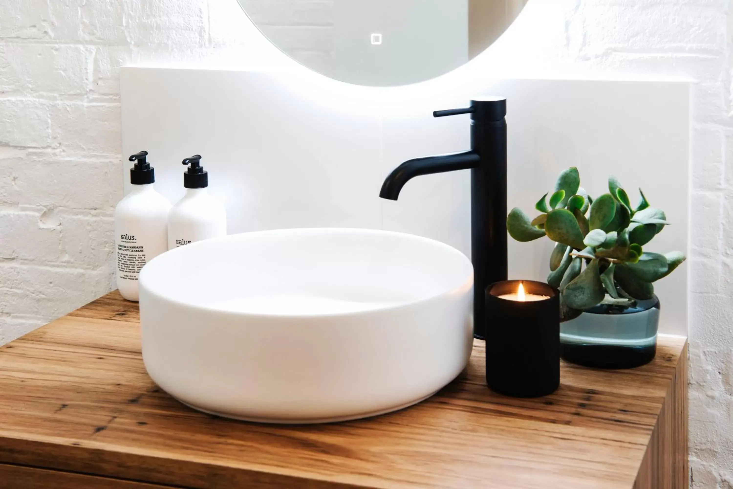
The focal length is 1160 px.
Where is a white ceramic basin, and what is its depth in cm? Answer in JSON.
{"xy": [307, 322], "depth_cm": 114.0}
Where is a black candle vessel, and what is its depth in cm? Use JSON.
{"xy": [522, 338], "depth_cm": 122.7}
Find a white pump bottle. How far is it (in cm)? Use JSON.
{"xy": [139, 226], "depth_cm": 155.4}
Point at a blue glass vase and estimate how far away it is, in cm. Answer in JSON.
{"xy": [612, 335], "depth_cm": 131.2}
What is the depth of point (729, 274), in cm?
142.1
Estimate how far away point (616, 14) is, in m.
1.41
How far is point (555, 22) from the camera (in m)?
1.44
